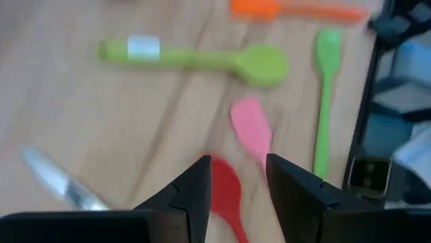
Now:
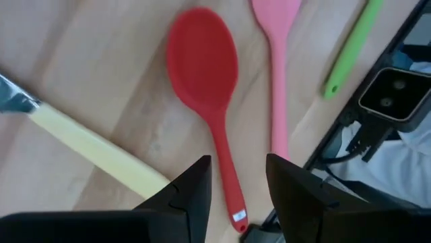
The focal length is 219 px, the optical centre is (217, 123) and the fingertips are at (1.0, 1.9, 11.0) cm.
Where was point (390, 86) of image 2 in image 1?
[365, 170]
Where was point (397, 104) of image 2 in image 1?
[374, 182]
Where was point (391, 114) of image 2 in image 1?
[373, 188]
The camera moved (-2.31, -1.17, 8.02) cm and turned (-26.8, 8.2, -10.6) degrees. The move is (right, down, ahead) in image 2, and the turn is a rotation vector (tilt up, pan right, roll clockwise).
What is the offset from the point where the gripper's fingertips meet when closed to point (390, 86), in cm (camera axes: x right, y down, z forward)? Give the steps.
Same point in image 1: (365, 170)
Lens distortion: small
Without the rotation = (365, 170) rotated by (26.8, -8.2, 10.6) degrees = (320, 88)
Parallax in x = 320 - 390 = -70 px
Pixels from centre = 320 - 217 = 103 px
Depth = (focal length * move right - pixels from centre * move ahead) / parallax = (219 * (-2.31) - 103 * 8.02) / (-70) = (-505.89 - 826.06) / (-70) = -1331.95 / (-70) = 19.0 cm
Right of the camera ≈ 15.3 cm
Down from the camera ≈ -3.3 cm
From the fingertips = (right, down, depth) - fingertips = (15.3, -3.3, 19.0) - (1.0, 1.9, 11.0) = (14.3, -5.2, 8.0) cm
Would the fingertips close on that exact spot? no
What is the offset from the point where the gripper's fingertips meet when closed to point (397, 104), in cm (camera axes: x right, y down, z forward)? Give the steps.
Same point in image 1: (374, 182)
Lens distortion: small
Without the rotation = (374, 182) rotated by (26.8, -8.2, 10.6) degrees = (323, 100)
Parallax in x = 323 - 397 = -74 px
Pixels from centre = 323 - 217 = 106 px
Depth = (focal length * move right - pixels from centre * move ahead) / parallax = (219 * (-2.31) - 106 * 8.02) / (-74) = (-505.89 - 850.12) / (-74) = -1356.01 / (-74) = 18.3 cm
Right of the camera ≈ 15.3 cm
Down from the camera ≈ -1.6 cm
From the fingertips = (right, down, depth) - fingertips = (15.3, -1.6, 18.3) - (1.0, 1.9, 11.0) = (14.3, -3.5, 7.3) cm
Would the fingertips close on that exact spot? no
